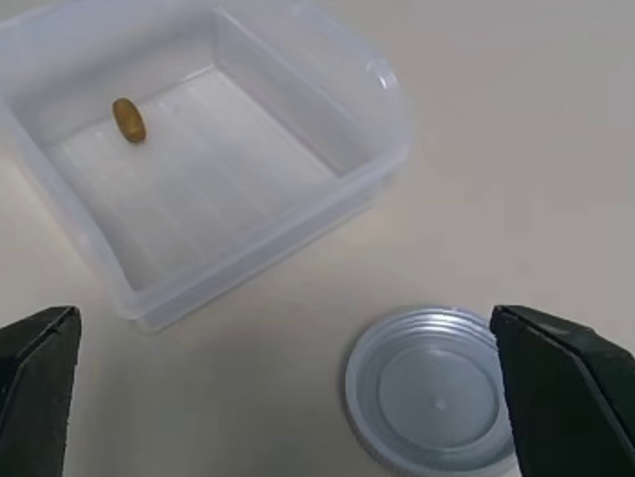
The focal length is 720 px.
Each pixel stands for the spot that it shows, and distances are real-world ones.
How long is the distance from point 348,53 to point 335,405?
0.128 m

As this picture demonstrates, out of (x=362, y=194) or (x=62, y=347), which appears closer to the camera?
(x=62, y=347)

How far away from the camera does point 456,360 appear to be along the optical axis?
0.658ft

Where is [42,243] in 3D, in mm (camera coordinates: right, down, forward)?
(-91, 1, 228)

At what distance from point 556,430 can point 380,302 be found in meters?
0.114

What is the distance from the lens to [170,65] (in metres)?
0.268

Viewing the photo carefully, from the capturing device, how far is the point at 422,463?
182mm

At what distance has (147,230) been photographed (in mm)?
228

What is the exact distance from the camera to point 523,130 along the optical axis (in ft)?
0.864

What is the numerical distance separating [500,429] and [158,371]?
3.70 inches

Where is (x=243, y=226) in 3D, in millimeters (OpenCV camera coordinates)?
(-24, -4, 229)

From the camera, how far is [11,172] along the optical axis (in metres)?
0.249

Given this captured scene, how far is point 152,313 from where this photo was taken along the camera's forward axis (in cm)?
19.9

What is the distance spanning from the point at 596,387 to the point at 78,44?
0.208 metres

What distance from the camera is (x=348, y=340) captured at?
208 millimetres

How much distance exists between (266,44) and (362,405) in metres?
0.142

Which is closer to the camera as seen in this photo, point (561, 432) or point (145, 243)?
point (561, 432)

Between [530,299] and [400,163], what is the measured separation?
0.064 m

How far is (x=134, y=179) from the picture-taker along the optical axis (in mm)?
241

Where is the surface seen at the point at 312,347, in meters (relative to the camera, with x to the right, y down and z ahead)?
(-0.002, 0.032, 0.206)

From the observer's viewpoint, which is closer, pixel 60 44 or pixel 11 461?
pixel 11 461
